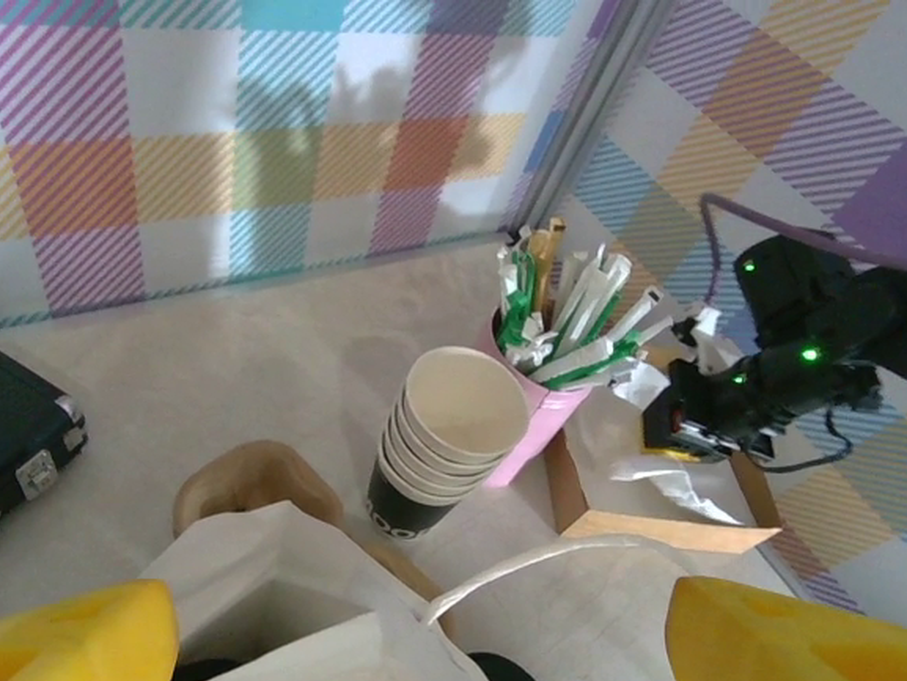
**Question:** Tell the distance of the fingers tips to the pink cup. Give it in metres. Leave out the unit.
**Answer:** 0.413

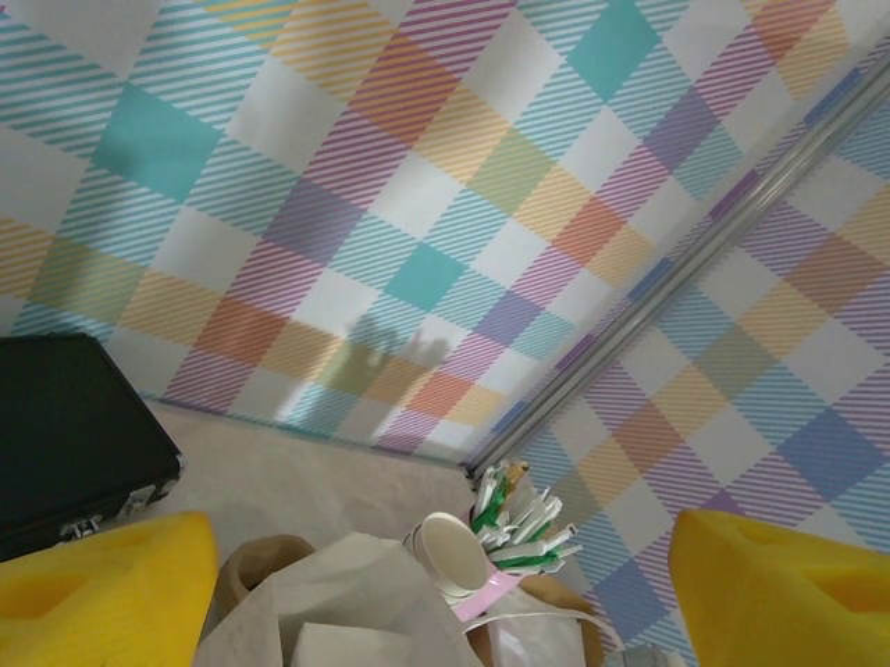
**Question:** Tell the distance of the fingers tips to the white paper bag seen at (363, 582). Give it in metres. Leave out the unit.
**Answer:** 0.334

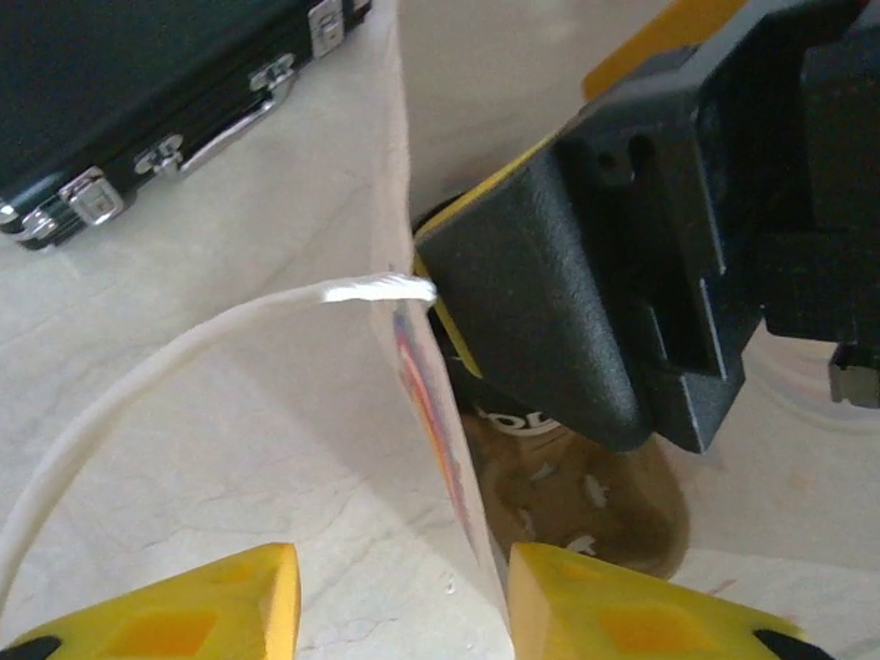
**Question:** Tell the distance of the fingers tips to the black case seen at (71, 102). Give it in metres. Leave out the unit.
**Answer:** 0.361

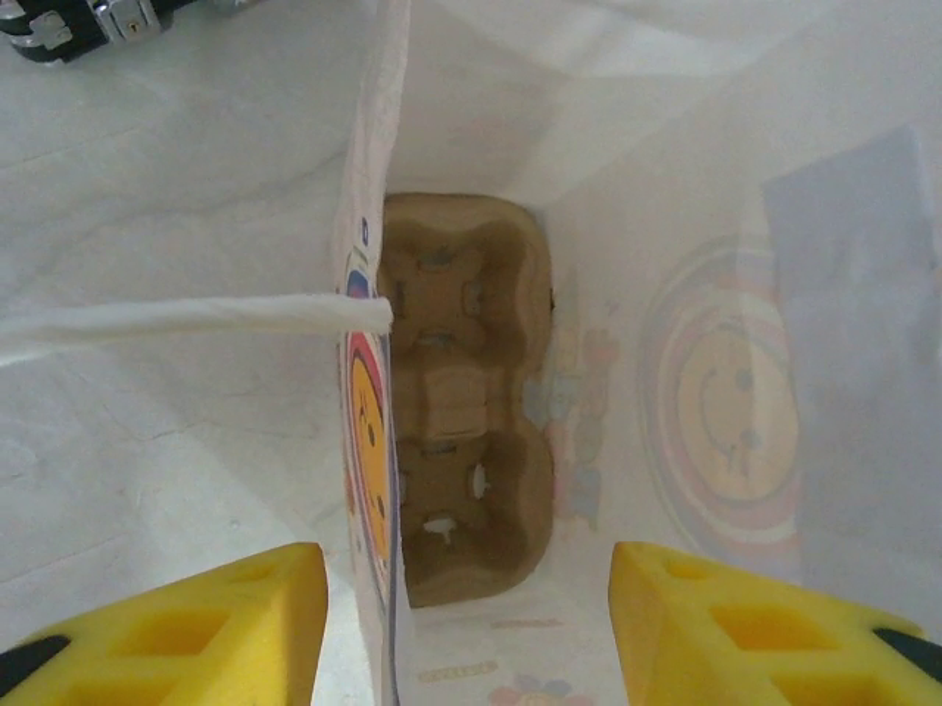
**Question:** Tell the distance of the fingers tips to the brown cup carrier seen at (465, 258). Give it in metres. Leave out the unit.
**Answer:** 0.253

